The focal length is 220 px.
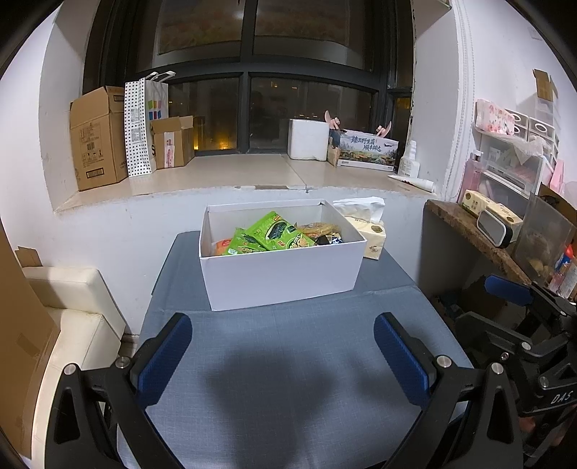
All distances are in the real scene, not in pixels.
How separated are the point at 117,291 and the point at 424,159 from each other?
1352 millimetres

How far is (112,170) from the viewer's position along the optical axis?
602 millimetres

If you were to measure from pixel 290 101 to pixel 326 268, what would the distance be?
929 millimetres

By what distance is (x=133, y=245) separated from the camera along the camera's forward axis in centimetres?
59.4

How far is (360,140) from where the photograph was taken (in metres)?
0.82

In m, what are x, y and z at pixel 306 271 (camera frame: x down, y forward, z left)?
(0.037, 0.373, -0.037)

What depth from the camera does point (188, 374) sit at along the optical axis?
26.7cm

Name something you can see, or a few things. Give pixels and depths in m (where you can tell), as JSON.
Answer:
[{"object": "dotted white paper bag", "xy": [144, 122], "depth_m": 0.602}, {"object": "open white cardboard box", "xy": [281, 277], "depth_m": 0.366}, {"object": "dark packet", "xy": [330, 240]}, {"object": "blue-grey cloth-covered table", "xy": [288, 378], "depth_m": 0.279}]

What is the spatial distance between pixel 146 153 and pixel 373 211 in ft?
2.67

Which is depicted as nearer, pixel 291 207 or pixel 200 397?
pixel 200 397

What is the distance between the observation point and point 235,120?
927mm

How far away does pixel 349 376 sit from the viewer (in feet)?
0.92

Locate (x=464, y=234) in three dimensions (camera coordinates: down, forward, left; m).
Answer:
(-0.048, 0.511, -0.550)

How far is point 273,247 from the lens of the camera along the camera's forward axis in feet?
1.36

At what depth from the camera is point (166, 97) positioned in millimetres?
763

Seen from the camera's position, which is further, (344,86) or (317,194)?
(344,86)

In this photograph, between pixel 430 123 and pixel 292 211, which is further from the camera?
pixel 430 123

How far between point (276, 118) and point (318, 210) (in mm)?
695
